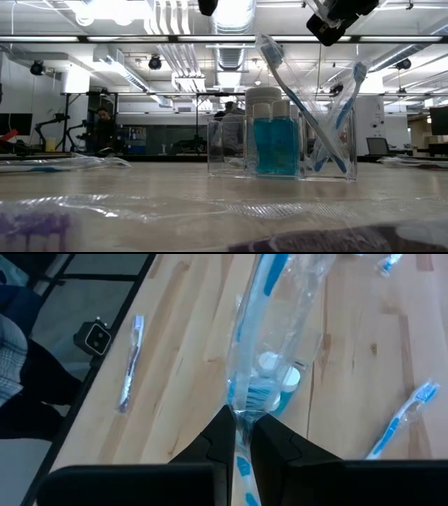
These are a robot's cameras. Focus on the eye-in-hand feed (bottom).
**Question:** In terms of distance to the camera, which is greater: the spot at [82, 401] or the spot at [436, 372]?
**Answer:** The spot at [82, 401]

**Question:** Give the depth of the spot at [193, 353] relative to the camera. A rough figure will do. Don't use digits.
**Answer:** Thirty-nine centimetres

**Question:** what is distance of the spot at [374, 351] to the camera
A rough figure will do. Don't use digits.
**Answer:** Thirty-three centimetres

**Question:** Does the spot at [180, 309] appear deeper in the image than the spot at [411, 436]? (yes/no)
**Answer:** Yes

